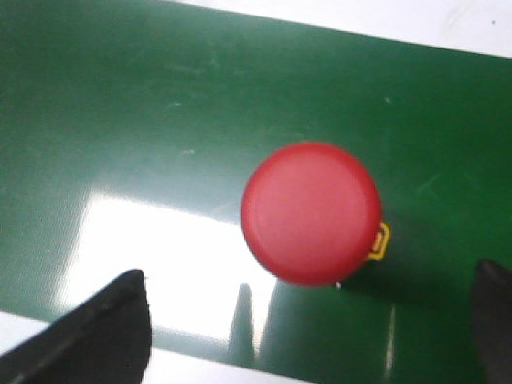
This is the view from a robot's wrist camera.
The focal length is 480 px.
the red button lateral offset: 0.2 cm left
